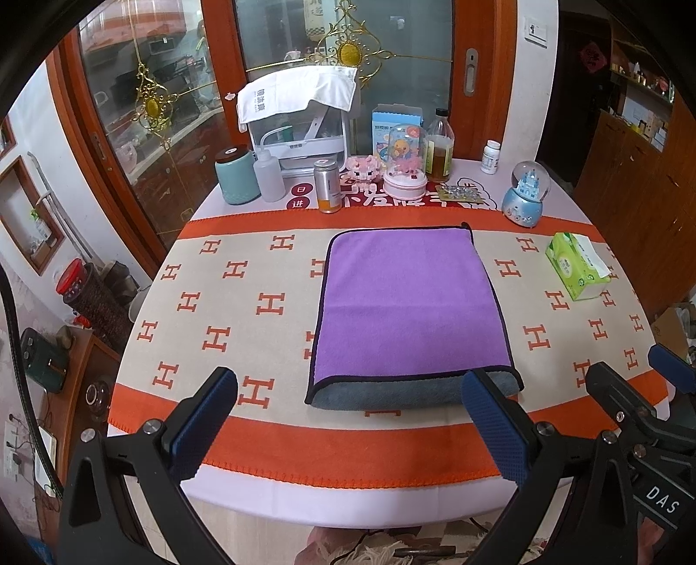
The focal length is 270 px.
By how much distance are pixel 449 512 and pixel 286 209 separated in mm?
649

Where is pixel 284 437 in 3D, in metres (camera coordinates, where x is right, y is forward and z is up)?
(-0.079, 0.301, -0.182)

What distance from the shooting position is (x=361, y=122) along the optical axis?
701 millimetres

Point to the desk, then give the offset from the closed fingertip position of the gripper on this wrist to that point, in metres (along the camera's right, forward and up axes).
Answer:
[244, 417], offset (-0.139, 0.188, -0.132)

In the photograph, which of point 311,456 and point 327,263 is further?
point 327,263

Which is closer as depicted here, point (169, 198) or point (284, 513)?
point (284, 513)

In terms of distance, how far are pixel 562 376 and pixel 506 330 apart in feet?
0.42

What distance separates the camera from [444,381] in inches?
12.35

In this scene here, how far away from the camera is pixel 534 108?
0.54 metres

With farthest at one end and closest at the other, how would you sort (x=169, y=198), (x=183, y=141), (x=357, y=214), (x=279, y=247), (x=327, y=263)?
(x=169, y=198)
(x=183, y=141)
(x=357, y=214)
(x=279, y=247)
(x=327, y=263)

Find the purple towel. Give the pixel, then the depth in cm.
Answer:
(409, 299), 41.2 cm

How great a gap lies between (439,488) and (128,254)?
5.180ft

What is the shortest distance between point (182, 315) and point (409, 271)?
419 mm

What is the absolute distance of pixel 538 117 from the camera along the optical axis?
563mm

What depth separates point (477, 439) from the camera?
0.28 m

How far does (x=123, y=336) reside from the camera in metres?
1.12

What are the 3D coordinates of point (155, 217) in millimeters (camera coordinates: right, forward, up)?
(-934, 1022, 378)

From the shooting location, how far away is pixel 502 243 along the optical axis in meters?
0.49

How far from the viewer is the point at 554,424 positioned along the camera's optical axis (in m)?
0.27
